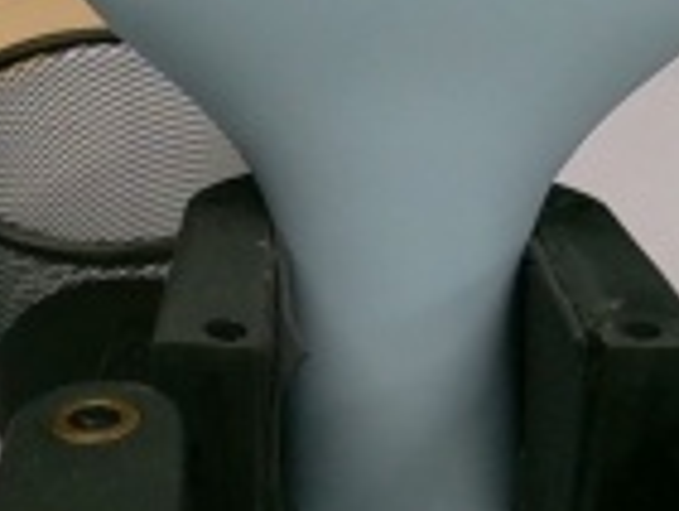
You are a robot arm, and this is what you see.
**Question:** Determine whether the spot at (x=411, y=388) is positioned farther from the camera than the spot at (x=671, y=200).
**Answer:** Nope

**Question:** The spot at (x=676, y=368) — depth (millimeters)?
**Answer:** 77 mm

**Question:** How far away from the viewer does the spot at (x=300, y=137) sit (millimeters)?
**Answer:** 91 mm

**Question:** Estimate the distance from the camera to the spot at (x=89, y=219). Answer in millimeters.
**Answer:** 296 mm

**Question:** Less than 100 mm from the camera: is that where the spot at (x=204, y=407) is?
**Answer:** Yep

**Question:** Could you estimate how far the spot at (x=40, y=373) is from the camera (millimeters)?
**Answer:** 259 mm

